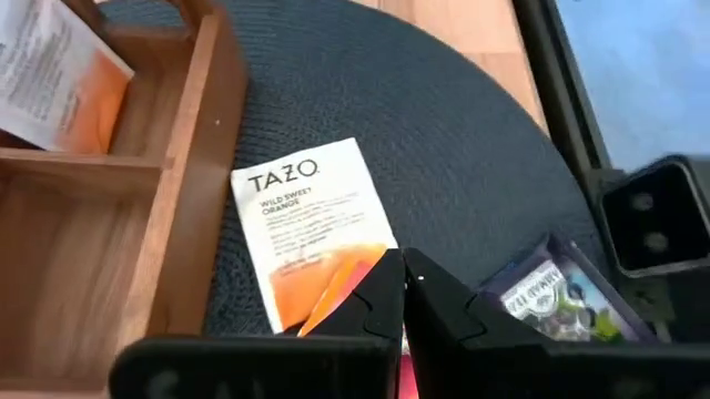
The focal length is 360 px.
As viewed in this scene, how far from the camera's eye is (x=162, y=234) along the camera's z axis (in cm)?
12.1

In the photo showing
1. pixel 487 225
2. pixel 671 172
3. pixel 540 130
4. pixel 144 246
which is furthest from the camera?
pixel 540 130

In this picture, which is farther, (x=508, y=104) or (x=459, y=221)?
(x=508, y=104)

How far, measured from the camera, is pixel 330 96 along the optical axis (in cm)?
20.7

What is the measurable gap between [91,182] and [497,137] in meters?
0.201

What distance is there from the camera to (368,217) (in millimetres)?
177

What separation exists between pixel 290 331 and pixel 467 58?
193mm

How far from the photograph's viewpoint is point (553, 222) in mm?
188

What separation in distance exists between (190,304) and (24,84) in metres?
0.108

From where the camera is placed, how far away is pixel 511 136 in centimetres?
20.5

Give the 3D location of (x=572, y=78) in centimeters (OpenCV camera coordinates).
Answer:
(13.7, -8.0, 22.7)

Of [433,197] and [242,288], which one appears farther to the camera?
[433,197]

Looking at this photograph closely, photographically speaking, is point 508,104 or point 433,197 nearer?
point 433,197

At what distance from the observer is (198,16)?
0.523 ft

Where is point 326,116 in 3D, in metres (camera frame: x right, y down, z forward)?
(-0.018, -0.048, 0.202)

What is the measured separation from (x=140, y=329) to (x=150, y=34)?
14.1cm

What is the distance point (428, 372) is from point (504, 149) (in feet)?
0.518

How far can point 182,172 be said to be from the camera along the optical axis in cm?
12.9

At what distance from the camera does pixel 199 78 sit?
14.4 centimetres

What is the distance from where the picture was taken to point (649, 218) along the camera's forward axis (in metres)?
0.155

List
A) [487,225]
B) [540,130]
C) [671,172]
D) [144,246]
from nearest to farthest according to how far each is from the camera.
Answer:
[144,246], [671,172], [487,225], [540,130]

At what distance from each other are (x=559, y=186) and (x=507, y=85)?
7.1 cm

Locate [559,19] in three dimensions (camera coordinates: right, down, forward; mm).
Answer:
(140, -128, 248)
